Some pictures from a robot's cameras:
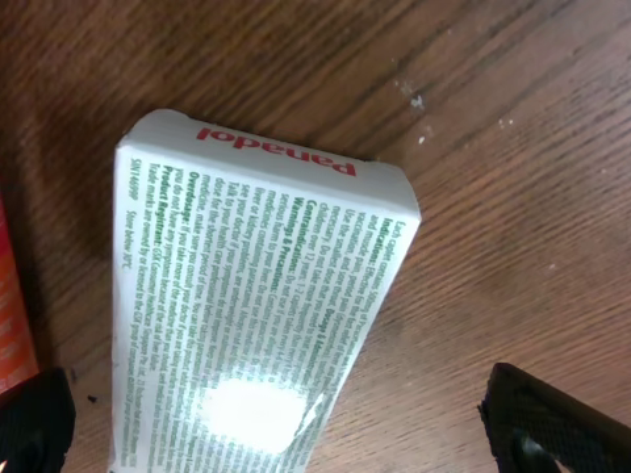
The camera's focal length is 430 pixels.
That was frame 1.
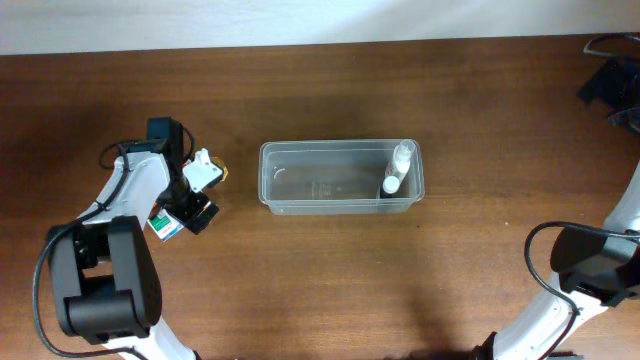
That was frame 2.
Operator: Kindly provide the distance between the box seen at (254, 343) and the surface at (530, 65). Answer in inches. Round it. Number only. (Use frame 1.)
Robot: 3
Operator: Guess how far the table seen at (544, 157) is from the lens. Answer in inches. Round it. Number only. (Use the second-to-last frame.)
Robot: 4
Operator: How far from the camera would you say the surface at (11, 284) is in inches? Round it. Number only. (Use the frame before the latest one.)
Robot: 4
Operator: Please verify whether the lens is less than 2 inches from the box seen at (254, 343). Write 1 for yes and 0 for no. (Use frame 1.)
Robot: 0
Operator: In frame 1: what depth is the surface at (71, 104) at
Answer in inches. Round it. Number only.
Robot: 3
